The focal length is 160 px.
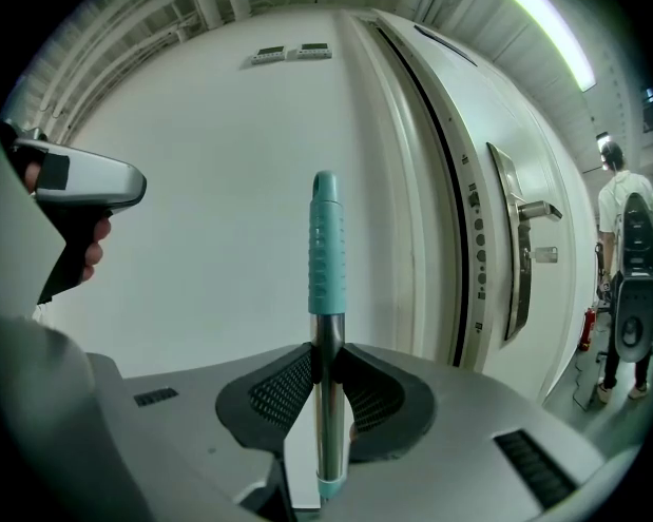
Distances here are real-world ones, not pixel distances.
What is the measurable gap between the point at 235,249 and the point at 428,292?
0.28 metres

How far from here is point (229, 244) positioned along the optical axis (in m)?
0.21

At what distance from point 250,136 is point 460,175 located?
1.242ft

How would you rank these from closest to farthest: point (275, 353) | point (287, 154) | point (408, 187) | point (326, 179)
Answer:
point (275, 353) < point (326, 179) < point (408, 187) < point (287, 154)

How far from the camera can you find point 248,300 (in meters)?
0.20

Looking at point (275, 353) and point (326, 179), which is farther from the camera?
point (326, 179)

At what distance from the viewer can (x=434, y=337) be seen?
8.31 inches

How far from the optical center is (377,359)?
0.249 feet

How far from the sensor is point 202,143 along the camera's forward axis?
20.6 centimetres

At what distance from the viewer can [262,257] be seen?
0.21 metres

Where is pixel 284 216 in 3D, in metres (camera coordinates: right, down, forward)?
(-0.059, -0.062, 0.213)

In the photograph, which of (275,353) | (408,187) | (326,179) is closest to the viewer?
(275,353)

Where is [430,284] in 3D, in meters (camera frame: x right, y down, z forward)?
(0.149, 0.033, 0.203)

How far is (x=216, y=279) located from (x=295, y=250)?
125mm

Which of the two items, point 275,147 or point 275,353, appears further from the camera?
point 275,147

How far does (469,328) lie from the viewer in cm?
21.5

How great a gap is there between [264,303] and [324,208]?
0.526 ft

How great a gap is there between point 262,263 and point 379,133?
0.29m

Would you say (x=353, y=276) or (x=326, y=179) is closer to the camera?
(x=326, y=179)

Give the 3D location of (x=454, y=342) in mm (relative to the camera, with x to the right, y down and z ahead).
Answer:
(241, 154, 233)

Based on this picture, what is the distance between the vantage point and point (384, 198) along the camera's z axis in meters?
0.22

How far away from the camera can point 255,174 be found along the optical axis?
8.32 inches

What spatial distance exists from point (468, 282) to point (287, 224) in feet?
1.07
